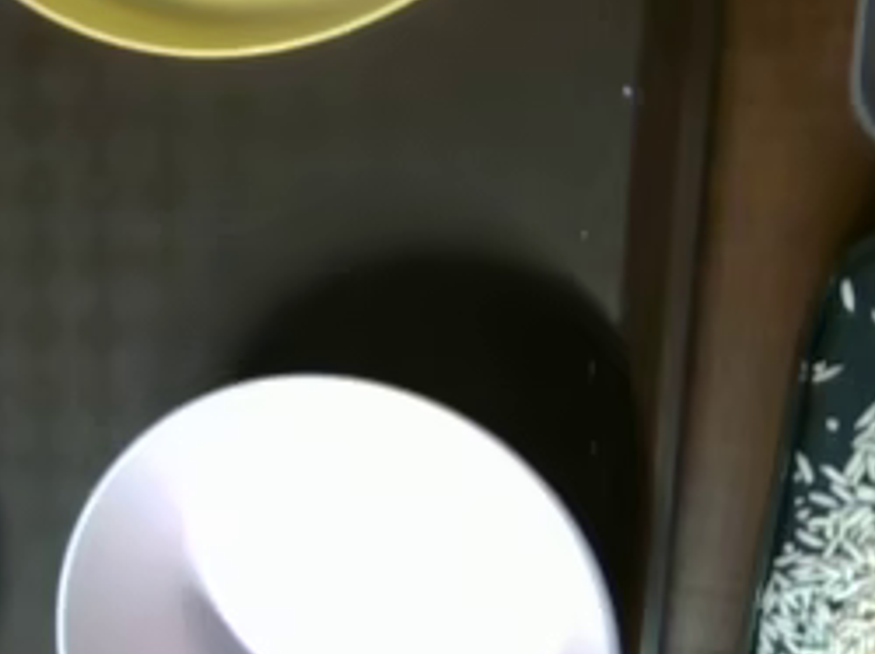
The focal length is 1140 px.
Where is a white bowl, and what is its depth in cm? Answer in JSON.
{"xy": [337, 645], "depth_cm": 28.1}
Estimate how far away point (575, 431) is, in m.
0.261
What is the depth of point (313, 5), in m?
0.252
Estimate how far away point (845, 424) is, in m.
0.246
